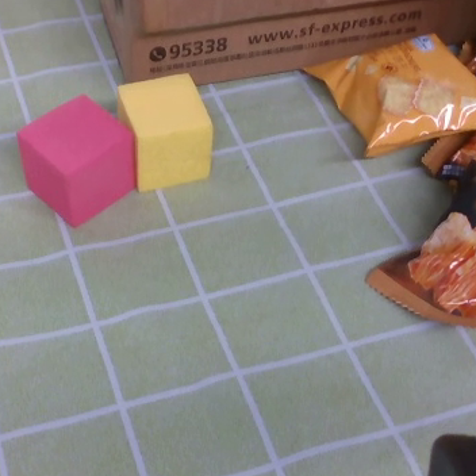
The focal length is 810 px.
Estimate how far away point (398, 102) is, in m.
0.400
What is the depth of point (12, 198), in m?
0.390
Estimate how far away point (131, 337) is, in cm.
34.5
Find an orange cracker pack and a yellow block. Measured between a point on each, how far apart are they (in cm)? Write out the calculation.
Orange cracker pack: pixel (407, 93), depth ≈ 40.1 cm
Yellow block: pixel (164, 108), depth ≈ 37.5 cm
Difference across the image ≈ 11.9 cm
Depth difference = 40.1 - 37.5 = 2.6 cm
Straight-line distance = √(difference across the image² + depth difference²) = √(11.9² + 2.6²) = 12.2 cm
